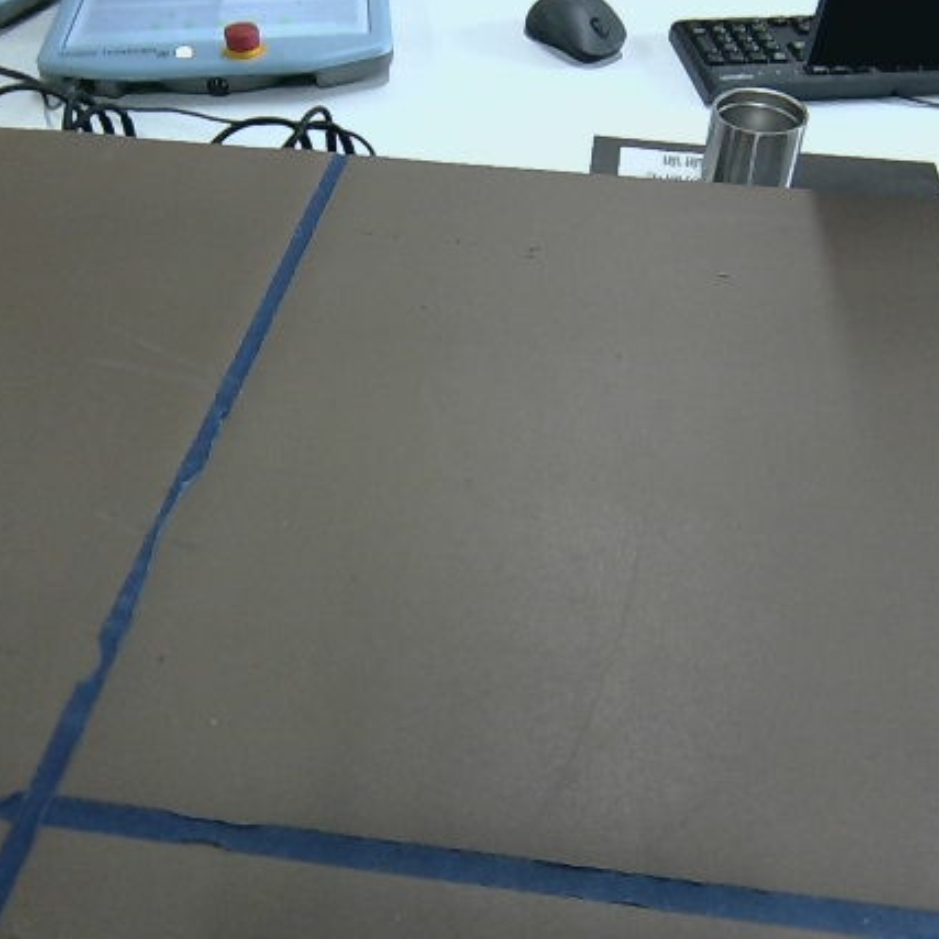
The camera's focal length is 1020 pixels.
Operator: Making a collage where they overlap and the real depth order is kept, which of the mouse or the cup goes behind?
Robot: The mouse.
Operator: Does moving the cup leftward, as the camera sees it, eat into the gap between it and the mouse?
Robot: Yes.
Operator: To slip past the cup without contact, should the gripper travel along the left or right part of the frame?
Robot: Left.
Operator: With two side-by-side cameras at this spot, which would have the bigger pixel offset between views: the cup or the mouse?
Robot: The cup.
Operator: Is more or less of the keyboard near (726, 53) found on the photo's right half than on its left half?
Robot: More.
